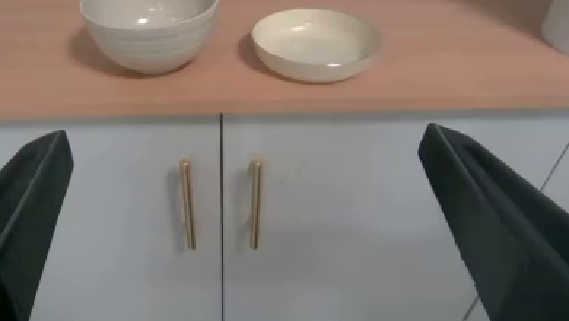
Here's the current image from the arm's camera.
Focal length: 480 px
depth reading for the shallow cream dish seen at (317,44): 57.6 cm
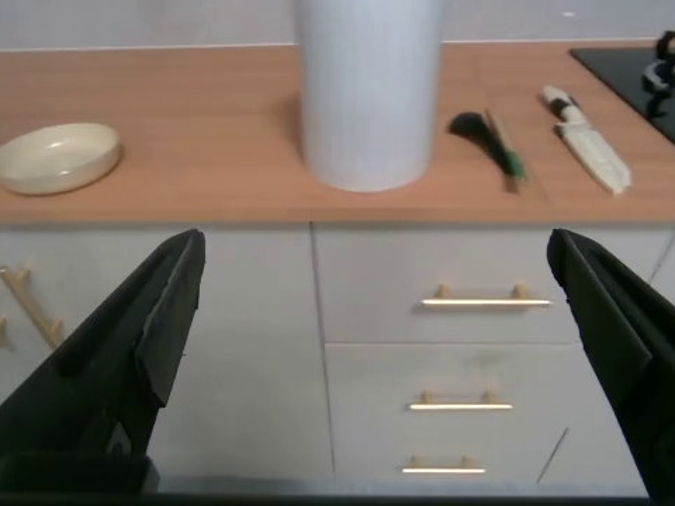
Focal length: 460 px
depth reading for the point at (477,184): 48.6 cm
